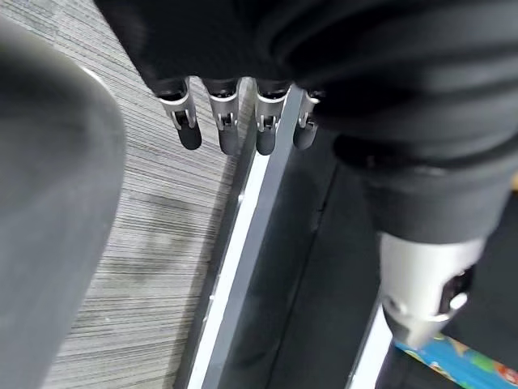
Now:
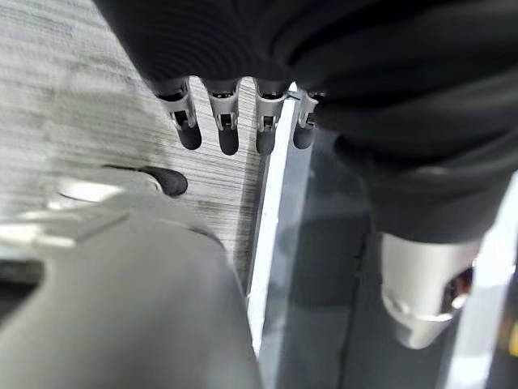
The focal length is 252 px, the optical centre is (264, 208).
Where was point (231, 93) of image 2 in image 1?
on the gripper
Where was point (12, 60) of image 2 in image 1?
out of view
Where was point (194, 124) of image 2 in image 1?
on the gripper
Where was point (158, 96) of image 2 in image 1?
on the gripper
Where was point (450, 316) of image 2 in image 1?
on the gripper
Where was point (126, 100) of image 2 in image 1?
hidden
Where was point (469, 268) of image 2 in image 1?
on the gripper
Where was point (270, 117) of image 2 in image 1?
on the gripper
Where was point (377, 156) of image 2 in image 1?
on the gripper
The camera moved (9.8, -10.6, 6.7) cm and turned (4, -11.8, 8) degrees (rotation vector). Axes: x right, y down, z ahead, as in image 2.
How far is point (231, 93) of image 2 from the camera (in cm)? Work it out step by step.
In image 1: it moves with the camera, so can't triangulate
Depth by eye ≈ 14.7 cm
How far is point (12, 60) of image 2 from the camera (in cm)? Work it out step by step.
In image 1: out of view, so can't triangulate
Depth by eye ≈ 44.7 cm
